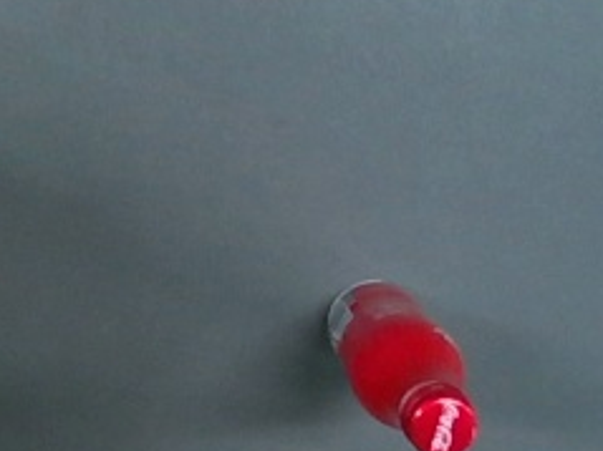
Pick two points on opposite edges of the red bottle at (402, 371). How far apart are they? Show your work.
Real span ≈ 4.9 cm
Endpoints: (364, 406), (445, 334)
Span in the image = sqrt((445 - 364)^2 + (406 - 334)^2) = 108 px
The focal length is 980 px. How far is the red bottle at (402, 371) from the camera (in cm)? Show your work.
Depth = focal length * real span / span in the image = 980 * 4.9 / 108 = 44.5 cm
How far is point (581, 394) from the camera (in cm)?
57.2
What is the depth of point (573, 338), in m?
0.563
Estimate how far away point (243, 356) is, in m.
0.573
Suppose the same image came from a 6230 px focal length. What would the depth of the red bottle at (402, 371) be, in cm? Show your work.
Depth = focal length * real span / span in the image = 6230 * 4.9 / 108 = 282.7 cm
